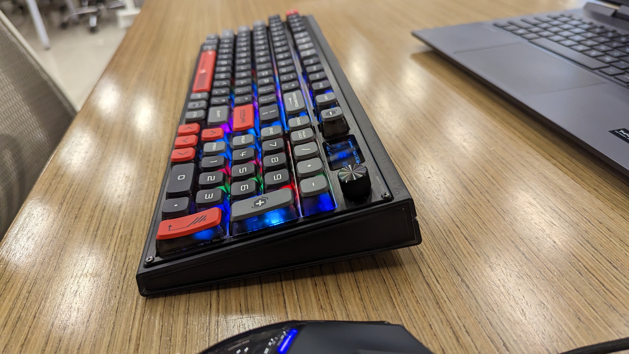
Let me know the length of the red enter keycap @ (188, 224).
1.3 inches

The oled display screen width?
0.8 inches

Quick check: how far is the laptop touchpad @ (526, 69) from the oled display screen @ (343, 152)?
6.8 inches

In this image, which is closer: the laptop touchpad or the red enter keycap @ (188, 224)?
the red enter keycap

